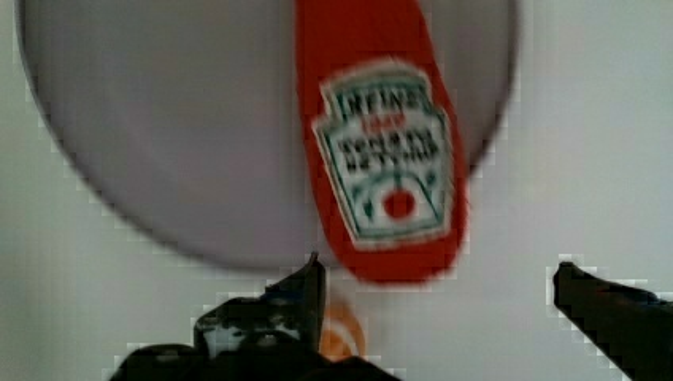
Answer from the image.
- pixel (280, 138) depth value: 0.253 m
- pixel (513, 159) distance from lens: 0.252 m
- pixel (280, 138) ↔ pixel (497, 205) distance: 0.116 m
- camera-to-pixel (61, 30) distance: 0.251 m
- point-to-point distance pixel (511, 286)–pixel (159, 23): 0.221 m
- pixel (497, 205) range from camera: 0.247 m
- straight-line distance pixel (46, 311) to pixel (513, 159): 0.255 m
